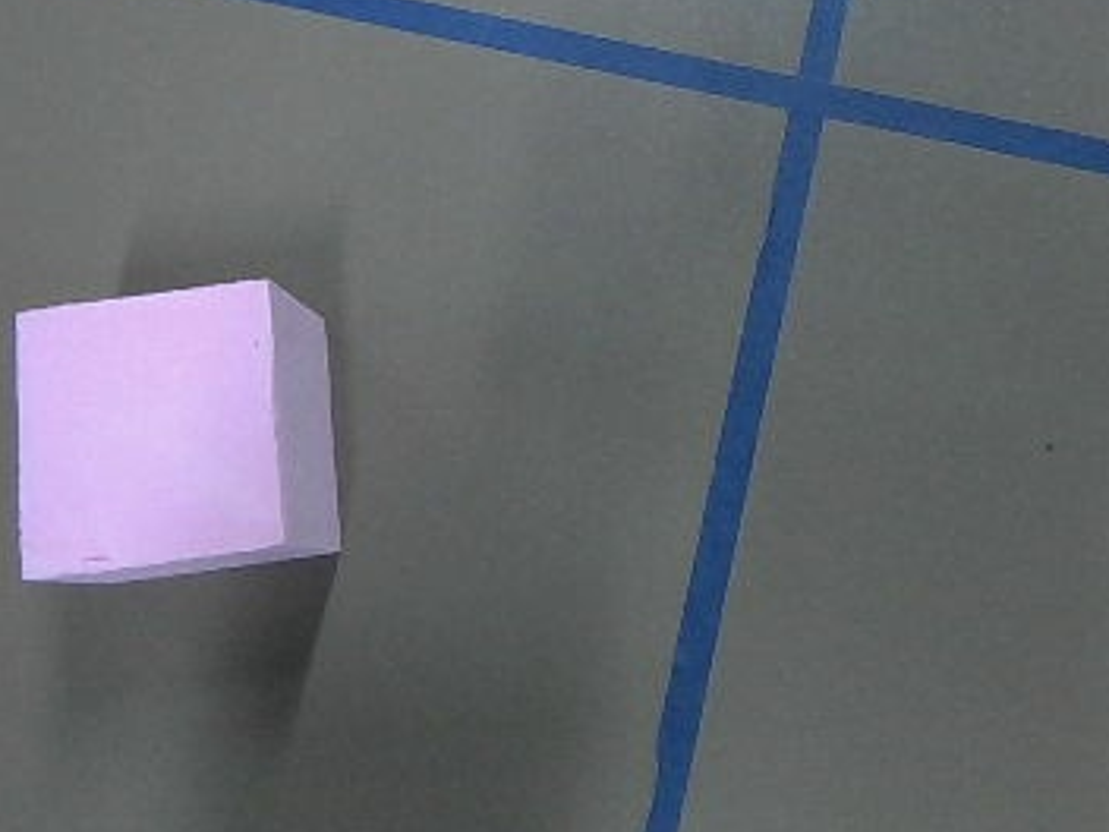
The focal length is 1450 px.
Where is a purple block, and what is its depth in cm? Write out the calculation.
Location: (174, 411)
Endpoints: (20, 442), (328, 421)
Size in pixels = √((328 - 20)² + (442 - 421)²) = 309 px
Actual size ≈ 7.4 cm
Depth = focal length × actual size / size in pixels = 1450 × 7.4 / 309 = 34.7 cm
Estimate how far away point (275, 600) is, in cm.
38.2
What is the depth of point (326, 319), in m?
0.402
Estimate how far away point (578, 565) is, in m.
0.383
